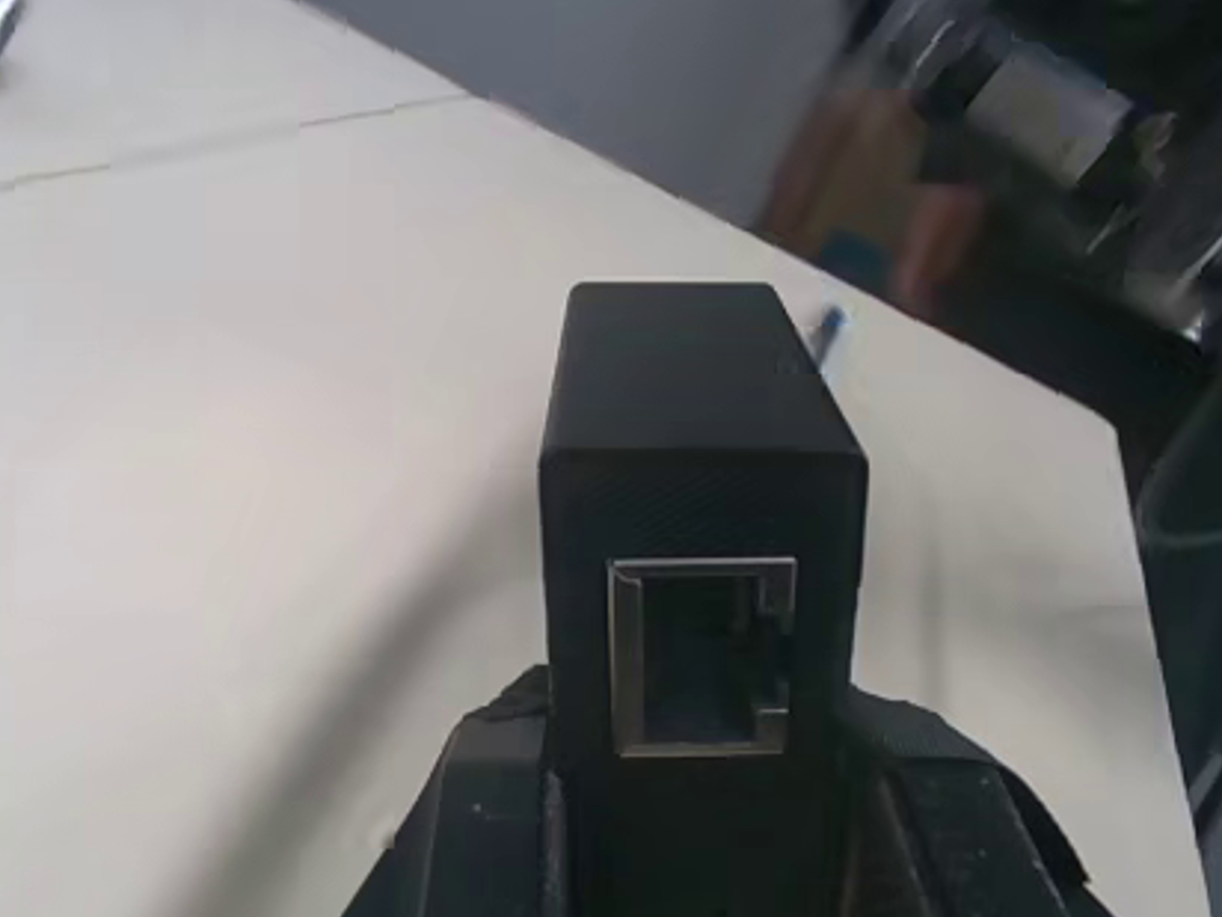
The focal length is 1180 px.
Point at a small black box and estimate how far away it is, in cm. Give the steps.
Pixel: (698, 470)
Opposite edges: (553, 706), (834, 706)
Apparent size = 834 − 553 = 281 px
Real size ≈ 1.9 cm
Distance from the camera = focal length × real size / apparent size = 1180 × 1.9 / 281 = 8.0 cm
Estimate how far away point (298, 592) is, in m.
0.246
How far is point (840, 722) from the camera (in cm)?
7.9
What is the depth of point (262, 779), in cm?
20.4
